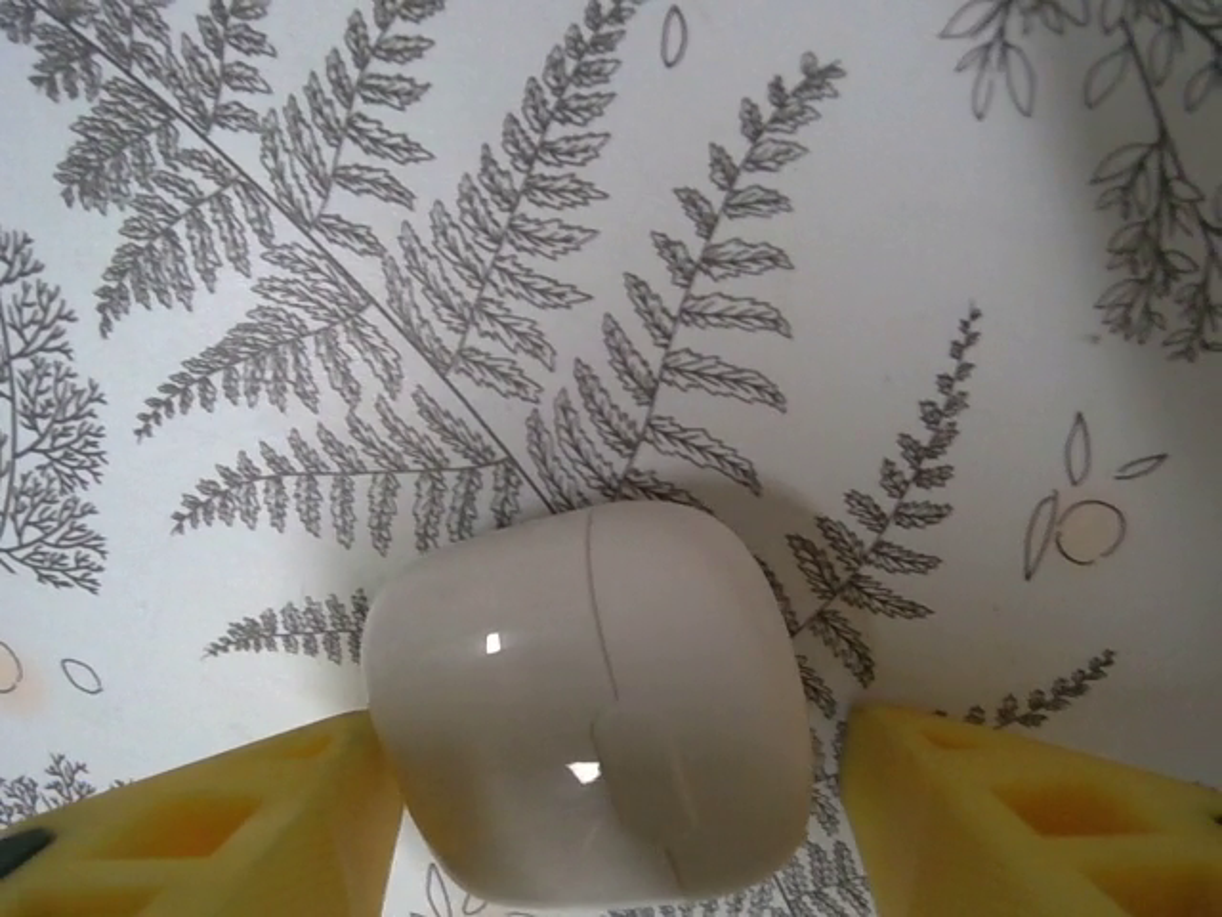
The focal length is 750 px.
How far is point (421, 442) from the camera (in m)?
0.09
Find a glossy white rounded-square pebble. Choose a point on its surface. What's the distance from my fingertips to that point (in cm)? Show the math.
Where the fingertips would meet: pixel (626, 742), depth ~ 9.3 cm
Glossy white rounded-square pebble: pixel (583, 707), depth ~ 7.3 cm
Forward = object depth - fingertip depth = 7.3 - 9.3 = -2.0 cm
Right of the fingertips ~ -0.4 cm
Down from the fingertips ~ -1.1 cm
Straight-line distance = sqrt(forward**2 + right**2 + down**2) = sqrt((-2.0)**2 + (-0.4)**2 + (-1.1)**2) = 2.3 cm
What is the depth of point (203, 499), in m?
0.09
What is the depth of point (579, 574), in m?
0.07
